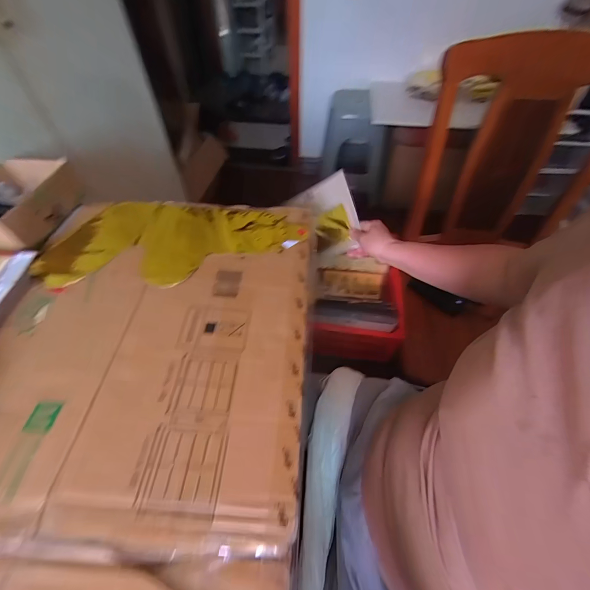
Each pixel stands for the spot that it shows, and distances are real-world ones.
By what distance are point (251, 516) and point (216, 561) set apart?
0.145ft

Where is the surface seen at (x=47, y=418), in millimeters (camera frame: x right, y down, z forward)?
(-285, 142, 344)

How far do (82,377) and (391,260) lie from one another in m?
0.513

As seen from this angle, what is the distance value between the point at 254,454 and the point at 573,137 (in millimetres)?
2353

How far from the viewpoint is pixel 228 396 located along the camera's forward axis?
0.365 metres

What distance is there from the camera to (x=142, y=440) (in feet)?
1.092

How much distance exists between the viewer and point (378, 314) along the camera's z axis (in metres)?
0.708

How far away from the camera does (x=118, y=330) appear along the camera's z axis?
404mm

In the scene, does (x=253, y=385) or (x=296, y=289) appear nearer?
(x=253, y=385)

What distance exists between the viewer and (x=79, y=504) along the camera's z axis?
0.968 ft

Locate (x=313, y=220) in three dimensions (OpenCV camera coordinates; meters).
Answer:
(0.036, -0.143, 0.573)

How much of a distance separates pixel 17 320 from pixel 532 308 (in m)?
0.614

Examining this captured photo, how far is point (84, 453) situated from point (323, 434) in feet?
1.149

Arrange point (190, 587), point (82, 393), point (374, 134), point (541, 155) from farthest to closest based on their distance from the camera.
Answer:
point (374, 134) → point (541, 155) → point (82, 393) → point (190, 587)

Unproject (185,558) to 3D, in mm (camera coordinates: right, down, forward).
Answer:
(-100, 242, 275)

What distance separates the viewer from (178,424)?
0.343 m

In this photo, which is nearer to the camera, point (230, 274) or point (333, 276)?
point (230, 274)

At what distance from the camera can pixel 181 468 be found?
1.038 feet

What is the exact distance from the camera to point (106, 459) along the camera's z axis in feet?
1.048

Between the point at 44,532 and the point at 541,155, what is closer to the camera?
the point at 44,532

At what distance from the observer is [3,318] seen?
0.428 meters

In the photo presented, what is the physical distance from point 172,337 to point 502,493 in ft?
1.228

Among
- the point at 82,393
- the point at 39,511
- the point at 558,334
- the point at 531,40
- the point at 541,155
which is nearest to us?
the point at 558,334
